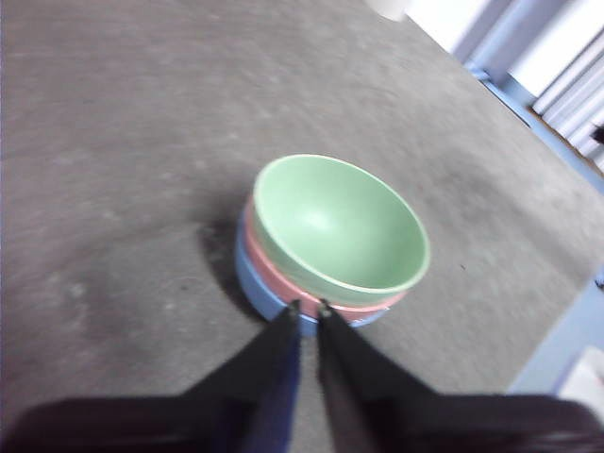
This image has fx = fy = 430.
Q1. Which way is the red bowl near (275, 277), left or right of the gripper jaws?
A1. left

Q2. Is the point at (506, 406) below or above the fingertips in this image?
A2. below

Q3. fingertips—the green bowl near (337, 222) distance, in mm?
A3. 297 millimeters

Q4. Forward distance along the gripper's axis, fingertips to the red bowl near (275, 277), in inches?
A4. 6 inches

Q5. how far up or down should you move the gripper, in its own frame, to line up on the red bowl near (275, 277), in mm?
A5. 70 millimeters down

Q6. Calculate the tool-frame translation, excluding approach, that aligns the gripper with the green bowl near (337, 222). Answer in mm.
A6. 28 millimeters right, then 73 millimeters down

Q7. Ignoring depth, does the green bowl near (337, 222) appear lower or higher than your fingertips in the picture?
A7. higher

